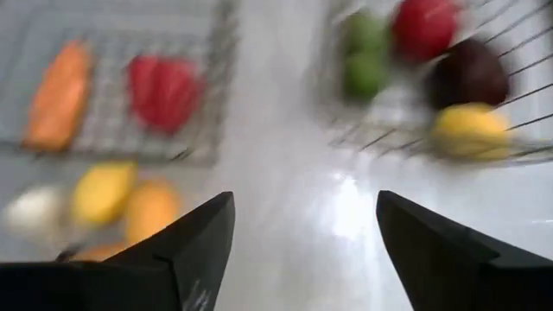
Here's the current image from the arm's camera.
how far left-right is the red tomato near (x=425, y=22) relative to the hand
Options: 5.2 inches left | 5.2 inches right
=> 5.2 inches right
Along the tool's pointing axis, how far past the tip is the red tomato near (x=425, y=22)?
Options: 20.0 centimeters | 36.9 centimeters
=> 20.0 centimeters
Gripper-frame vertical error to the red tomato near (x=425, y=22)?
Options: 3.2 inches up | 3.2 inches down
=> 3.2 inches up
